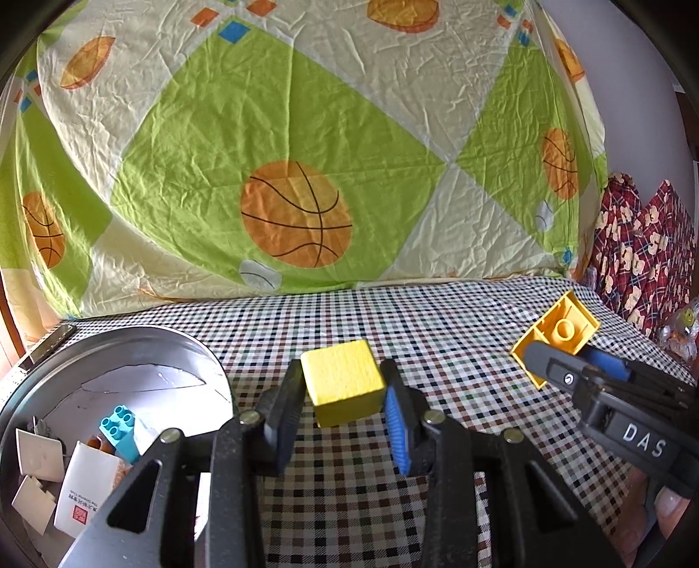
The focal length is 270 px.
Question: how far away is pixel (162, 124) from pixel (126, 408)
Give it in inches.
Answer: About 14.1 in.

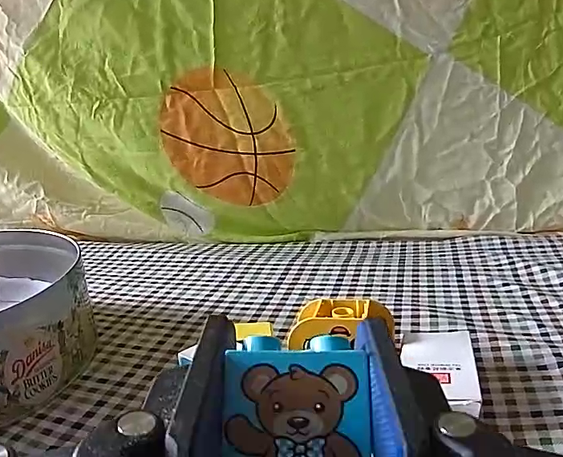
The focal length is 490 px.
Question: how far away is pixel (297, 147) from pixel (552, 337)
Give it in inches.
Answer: About 13.2 in.

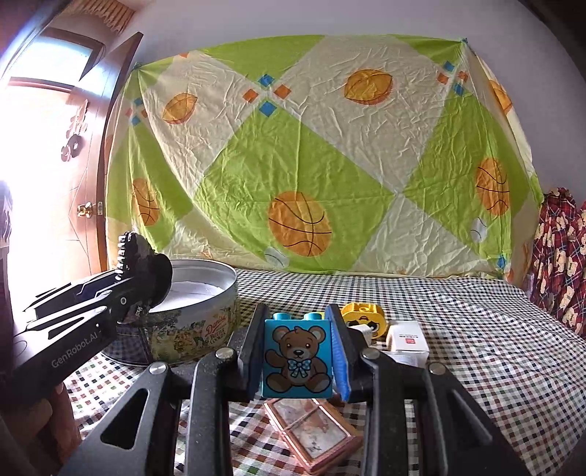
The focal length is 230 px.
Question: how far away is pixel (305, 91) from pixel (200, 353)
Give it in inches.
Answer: About 23.8 in.

